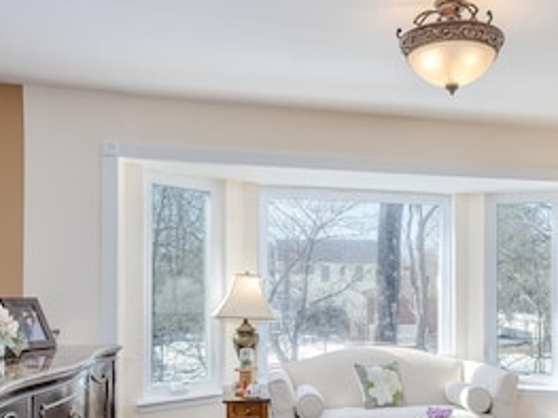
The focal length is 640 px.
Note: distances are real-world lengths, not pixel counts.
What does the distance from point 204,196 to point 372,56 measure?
2092 mm

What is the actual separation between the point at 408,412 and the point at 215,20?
8.93 ft

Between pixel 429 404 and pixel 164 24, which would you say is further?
pixel 429 404

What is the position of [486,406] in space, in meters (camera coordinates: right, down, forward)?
(1.43, 1.36, 4.15)

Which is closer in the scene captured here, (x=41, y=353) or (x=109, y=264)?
(x=41, y=353)

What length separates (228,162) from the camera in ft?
14.8

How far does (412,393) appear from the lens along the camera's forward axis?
15.3 feet

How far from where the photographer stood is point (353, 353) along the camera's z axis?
4850 mm

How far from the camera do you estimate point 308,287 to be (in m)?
5.29

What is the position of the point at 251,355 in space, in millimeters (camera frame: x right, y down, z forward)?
(-184, 1037, 4575)

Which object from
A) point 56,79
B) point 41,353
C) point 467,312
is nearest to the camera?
point 41,353

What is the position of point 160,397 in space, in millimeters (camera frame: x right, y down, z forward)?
(-814, 1336, 4639)

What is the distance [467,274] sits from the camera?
5.24m

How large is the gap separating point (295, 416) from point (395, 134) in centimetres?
207

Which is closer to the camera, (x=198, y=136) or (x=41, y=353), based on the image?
(x=41, y=353)

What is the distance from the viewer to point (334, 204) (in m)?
5.39

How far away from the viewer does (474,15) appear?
2.77 meters

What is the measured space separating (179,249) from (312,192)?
1.14 m

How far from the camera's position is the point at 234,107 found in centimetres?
456

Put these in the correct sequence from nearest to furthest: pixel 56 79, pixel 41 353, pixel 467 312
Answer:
pixel 41 353
pixel 56 79
pixel 467 312

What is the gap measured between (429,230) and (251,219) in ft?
4.87

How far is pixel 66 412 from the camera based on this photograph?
106 inches

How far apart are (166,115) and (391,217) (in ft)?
6.45
